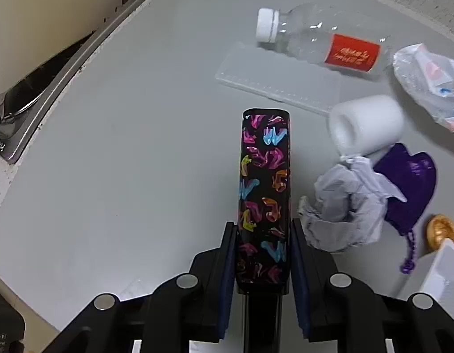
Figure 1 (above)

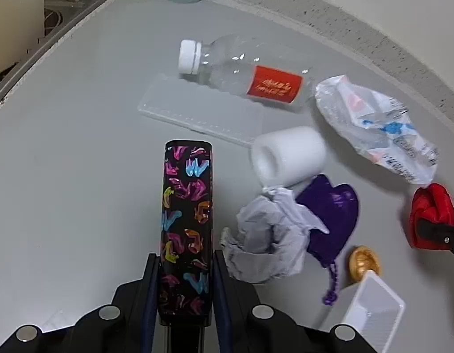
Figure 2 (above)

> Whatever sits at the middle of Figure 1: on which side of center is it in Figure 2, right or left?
left
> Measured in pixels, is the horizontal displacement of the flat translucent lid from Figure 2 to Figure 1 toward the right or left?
right
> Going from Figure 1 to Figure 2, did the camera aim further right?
yes
